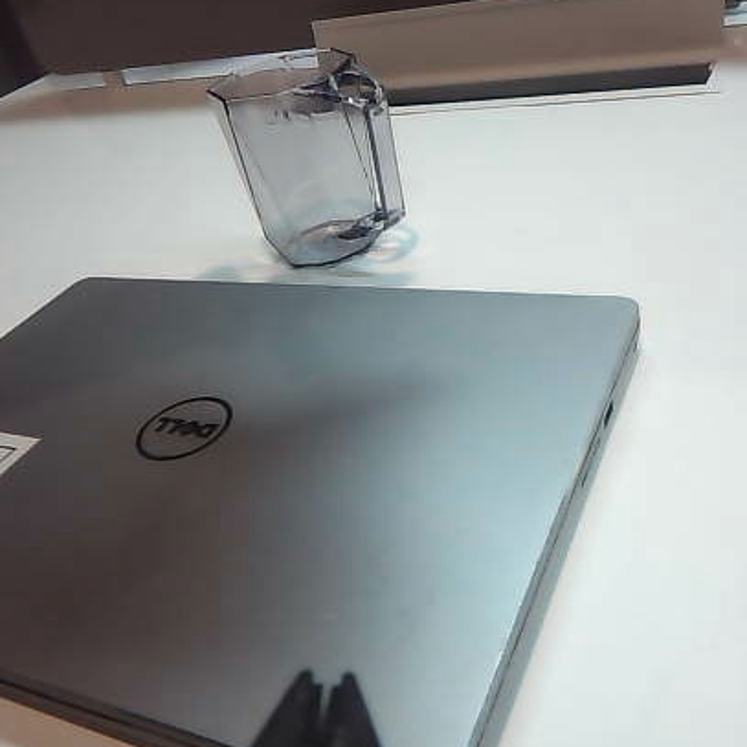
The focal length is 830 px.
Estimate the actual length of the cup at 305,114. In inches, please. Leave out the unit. 4.7
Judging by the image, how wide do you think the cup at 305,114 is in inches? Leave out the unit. 3.3
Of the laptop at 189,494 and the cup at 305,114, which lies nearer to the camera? laptop
